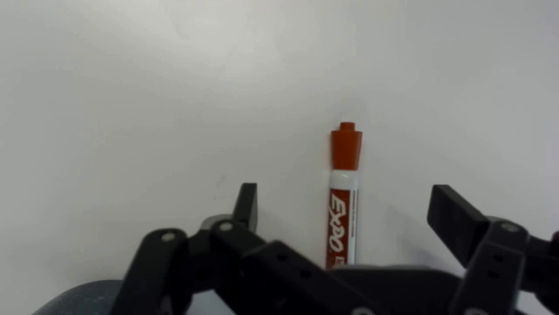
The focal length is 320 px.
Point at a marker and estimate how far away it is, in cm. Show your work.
Position in the image: (346, 137)
Edge pixels: (329, 195), (357, 196)
Apparent size = √((357 - 329)² + (196 - 195)²) = 28 px
Actual size ≈ 1.6 cm
Distance from the camera = focal length × actual size / apparent size = 320 × 1.6 / 28 = 18.3 cm
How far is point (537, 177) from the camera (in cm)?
22.0
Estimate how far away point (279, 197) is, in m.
0.195
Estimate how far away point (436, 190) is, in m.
0.153
